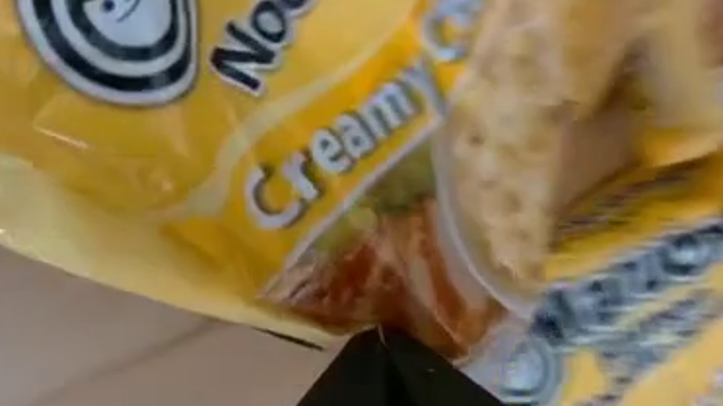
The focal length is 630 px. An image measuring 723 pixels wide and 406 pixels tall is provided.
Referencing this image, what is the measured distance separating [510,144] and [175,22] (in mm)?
60

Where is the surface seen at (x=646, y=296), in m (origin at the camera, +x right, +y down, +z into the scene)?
(0.072, 0.024, 0.164)

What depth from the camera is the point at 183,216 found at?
0.094 m

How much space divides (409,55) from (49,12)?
2.09 inches

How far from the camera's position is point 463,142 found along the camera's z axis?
109mm

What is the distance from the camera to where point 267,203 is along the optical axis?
9.6cm

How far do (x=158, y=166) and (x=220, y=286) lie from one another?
2.1 cm

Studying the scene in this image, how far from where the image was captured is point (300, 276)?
0.100 meters

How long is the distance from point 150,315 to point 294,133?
0.063 meters

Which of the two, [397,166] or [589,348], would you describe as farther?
[589,348]

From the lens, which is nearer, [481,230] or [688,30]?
[481,230]

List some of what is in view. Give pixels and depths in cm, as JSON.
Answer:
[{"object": "yellow Creamy Chicken packet", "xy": [179, 103], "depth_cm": 9.1}]

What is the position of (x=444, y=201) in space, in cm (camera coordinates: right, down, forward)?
(1.4, 0.0, 10.8)

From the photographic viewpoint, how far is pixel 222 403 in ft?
0.483

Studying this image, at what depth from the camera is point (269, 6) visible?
0.095 meters

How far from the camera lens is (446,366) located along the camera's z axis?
88 millimetres

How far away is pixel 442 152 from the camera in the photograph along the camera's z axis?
107 mm

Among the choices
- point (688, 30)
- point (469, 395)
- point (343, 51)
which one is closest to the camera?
point (469, 395)
